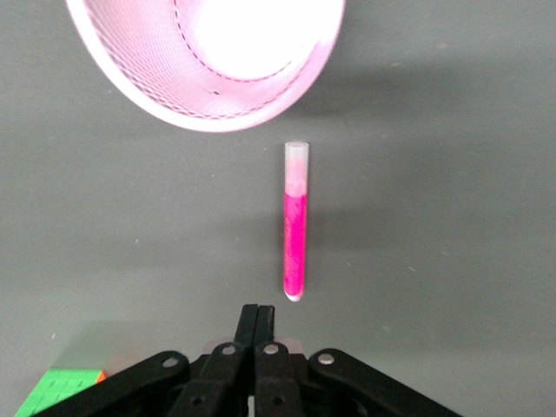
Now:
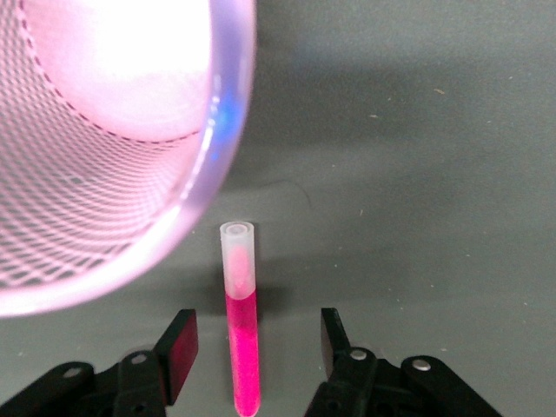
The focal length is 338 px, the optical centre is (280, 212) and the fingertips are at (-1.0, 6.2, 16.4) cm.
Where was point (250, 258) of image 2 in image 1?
[305, 166]
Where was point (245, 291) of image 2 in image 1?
[300, 190]
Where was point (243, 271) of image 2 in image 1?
[300, 175]
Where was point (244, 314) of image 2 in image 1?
[297, 210]
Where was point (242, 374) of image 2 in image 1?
[292, 259]
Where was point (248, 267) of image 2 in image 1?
[303, 172]
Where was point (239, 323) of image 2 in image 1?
[293, 216]
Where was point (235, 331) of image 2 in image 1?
[290, 222]
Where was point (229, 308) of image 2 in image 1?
[286, 204]
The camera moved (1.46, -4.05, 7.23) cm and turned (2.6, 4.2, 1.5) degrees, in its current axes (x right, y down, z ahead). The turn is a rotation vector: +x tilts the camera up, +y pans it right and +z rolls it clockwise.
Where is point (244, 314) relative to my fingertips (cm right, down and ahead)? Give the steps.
In image 1: (297, 210)
Lens distortion: small
With the camera's turn undone = (297, 210) rotated by (-2.6, -4.2, -1.5) degrees = (272, 225)
Shift in y = 225 - 314 = -89 px
Pixels from centre = 225 - 212 = 13 px
Depth = (focal length × move down - pixels from centre × move ahead) / shift = (338 × (-4.05) - 13 × 7.23) / (-89) = (-1368.9 - 93.99) / (-89) = -1462.89 / (-89) = 16.4 cm
Right of the camera = (x - centre x) × depth / focal length = (244 - 280) × 16.4 / 338 = -1.7 cm
Down from the camera = (y - centre y) × depth / focal length = (314 - 212) × 16.4 / 338 = 4.9 cm
Offset = (right, down, depth) - fingertips = (-1.7, 4.9, 16.4) - (-1.0, 6.2, 16.4) = (-0.7, -1.3, 0.0) cm
Between the fingers? maybe
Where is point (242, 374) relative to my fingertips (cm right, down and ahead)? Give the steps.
In image 1: (292, 259)
Lens distortion: small
With the camera's turn undone = (292, 259) rotated by (-2.6, -4.2, -1.5) degrees = (269, 275)
Shift in y = 275 - 374 = -99 px
Pixels from centre = 275 - 212 = 63 px
Depth = (focal length × move down - pixels from centre × move ahead) / shift = (338 × (-4.05) - 63 × 7.23) / (-99) = (-1368.9 - 455.49) / (-99) = -1824.39 / (-99) = 18.4 cm
Right of the camera = (x - centre x) × depth / focal length = (242 - 280) × 18.4 / 338 = -2.1 cm
Down from the camera = (y - centre y) × depth / focal length = (374 - 212) × 18.4 / 338 = 8.8 cm
Offset = (right, down, depth) - fingertips = (-2.1, 8.8, 18.4) - (-1.0, 6.2, 16.4) = (-1.1, 2.6, 2.0) cm
Between the fingers? no
